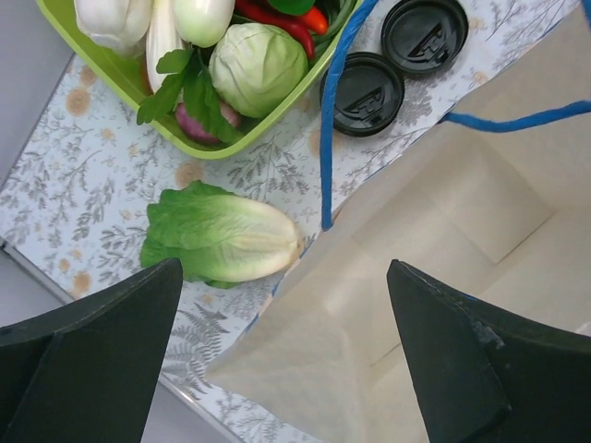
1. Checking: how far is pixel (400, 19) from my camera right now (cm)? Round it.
42 cm
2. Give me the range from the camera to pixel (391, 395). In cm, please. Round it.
43 cm
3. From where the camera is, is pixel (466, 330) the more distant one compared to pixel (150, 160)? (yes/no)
No
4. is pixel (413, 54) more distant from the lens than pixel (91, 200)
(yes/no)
No
